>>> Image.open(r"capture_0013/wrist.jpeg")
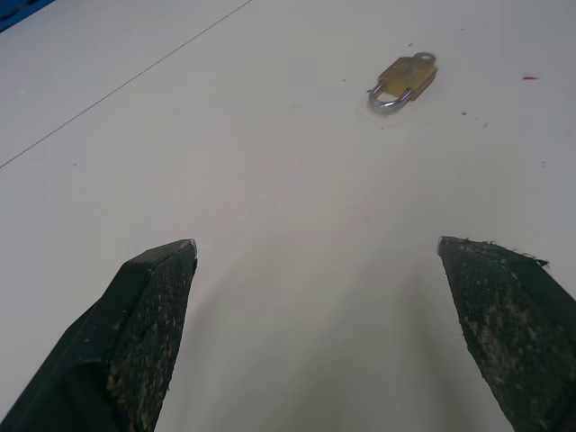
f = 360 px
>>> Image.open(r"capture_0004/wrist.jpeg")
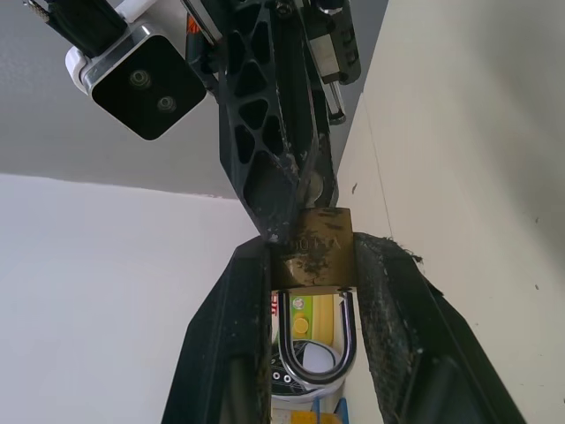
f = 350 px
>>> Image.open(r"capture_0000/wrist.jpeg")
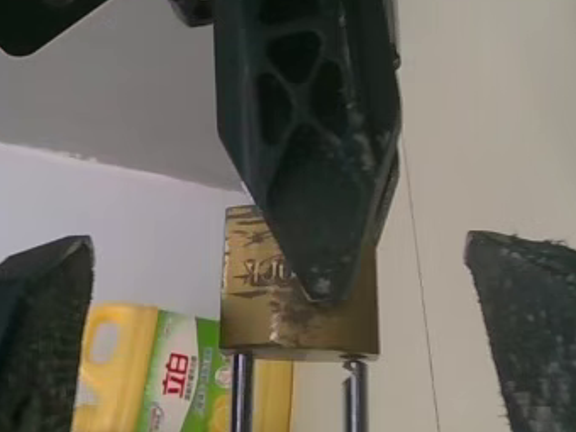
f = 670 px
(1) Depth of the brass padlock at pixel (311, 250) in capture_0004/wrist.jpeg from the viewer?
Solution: around 3.7 inches
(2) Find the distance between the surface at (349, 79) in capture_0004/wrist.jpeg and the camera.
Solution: around 6.0 inches
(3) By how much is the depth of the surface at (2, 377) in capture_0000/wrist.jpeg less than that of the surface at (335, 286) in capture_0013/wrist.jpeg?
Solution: 2.7 inches
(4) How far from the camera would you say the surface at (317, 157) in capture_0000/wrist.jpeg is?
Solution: around 3.9 inches
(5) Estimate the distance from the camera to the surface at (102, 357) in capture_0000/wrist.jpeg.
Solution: around 23.1 inches
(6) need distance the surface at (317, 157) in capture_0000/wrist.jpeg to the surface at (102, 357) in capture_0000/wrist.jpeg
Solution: around 21.1 inches
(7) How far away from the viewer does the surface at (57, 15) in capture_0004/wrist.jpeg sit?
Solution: around 5.0 inches
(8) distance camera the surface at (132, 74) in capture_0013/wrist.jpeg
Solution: around 10.6 inches
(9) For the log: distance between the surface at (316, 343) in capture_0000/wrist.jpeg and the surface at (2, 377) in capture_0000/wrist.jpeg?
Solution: around 2.1 inches
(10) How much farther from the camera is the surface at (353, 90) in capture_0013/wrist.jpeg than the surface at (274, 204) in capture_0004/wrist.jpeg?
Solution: 4.0 inches
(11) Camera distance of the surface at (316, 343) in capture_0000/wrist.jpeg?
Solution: around 4.1 inches
